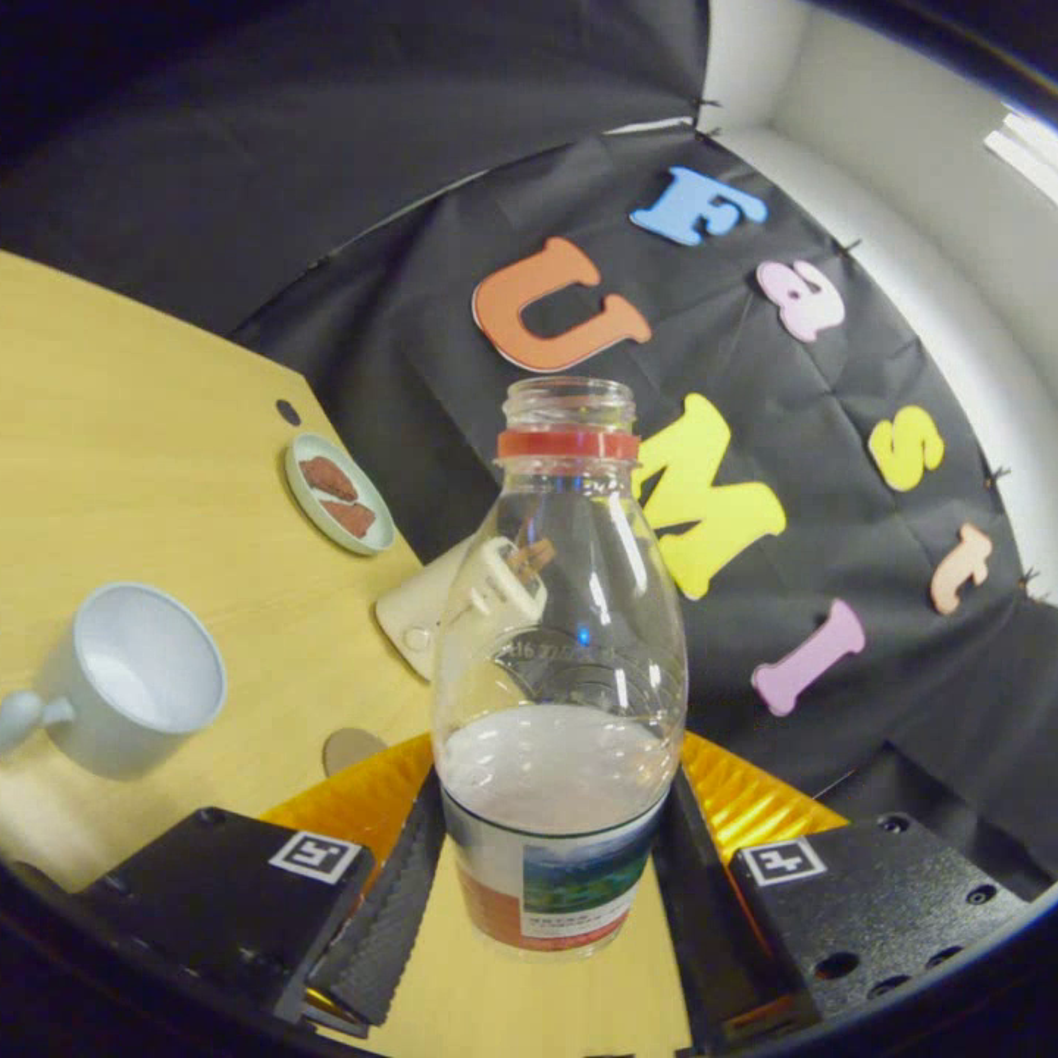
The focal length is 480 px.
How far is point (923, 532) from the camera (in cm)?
91.8
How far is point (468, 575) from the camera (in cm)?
10.3
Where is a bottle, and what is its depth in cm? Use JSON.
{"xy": [559, 685], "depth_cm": 9.2}
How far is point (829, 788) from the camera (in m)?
0.895
